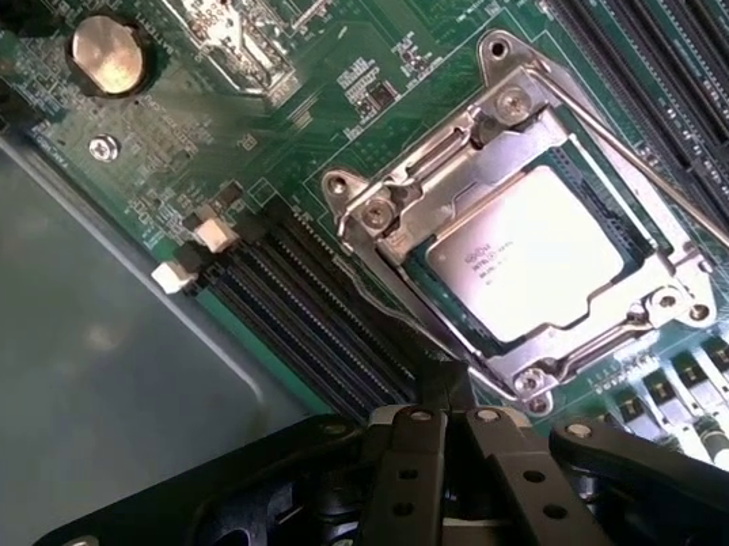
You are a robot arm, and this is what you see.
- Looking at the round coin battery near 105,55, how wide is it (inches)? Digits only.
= 0.8
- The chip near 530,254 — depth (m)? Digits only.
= 0.144
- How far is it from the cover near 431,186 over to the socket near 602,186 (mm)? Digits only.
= 44
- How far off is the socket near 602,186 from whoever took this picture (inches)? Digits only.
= 5.4
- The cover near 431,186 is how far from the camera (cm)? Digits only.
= 14.2
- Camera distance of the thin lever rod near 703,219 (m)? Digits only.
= 0.139
